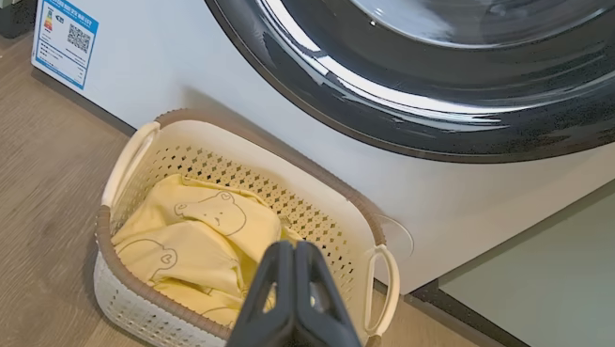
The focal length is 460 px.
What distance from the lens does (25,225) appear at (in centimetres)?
48.2

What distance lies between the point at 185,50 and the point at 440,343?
1.803 ft

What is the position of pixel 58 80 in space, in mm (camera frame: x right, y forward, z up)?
(-336, 609, 125)

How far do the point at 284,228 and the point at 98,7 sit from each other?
325mm

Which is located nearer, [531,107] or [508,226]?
[531,107]

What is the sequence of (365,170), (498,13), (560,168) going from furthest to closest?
(365,170) > (560,168) > (498,13)

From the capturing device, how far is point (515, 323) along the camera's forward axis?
25.32 inches

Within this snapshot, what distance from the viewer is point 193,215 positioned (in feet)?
1.485

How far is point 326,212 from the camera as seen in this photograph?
1.833 feet

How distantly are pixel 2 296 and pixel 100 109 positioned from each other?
27.8 cm

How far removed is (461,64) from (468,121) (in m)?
0.051

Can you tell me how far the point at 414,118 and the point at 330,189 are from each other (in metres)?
0.155

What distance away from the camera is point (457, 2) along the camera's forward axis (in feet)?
1.281

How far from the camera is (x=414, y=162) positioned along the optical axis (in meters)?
0.500

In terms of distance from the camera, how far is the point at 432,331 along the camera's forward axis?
697 millimetres

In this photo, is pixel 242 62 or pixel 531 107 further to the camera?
pixel 242 62

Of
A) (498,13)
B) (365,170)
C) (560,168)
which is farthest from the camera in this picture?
(365,170)

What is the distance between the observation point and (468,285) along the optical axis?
0.613 meters

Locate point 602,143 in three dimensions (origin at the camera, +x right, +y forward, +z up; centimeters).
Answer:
(24.6, 38.8, 2.5)

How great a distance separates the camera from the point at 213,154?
20.86 inches

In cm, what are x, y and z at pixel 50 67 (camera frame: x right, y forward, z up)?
(-32.5, 56.9, 13.4)

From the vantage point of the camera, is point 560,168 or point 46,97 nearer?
point 560,168

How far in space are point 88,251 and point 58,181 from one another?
3.91 inches
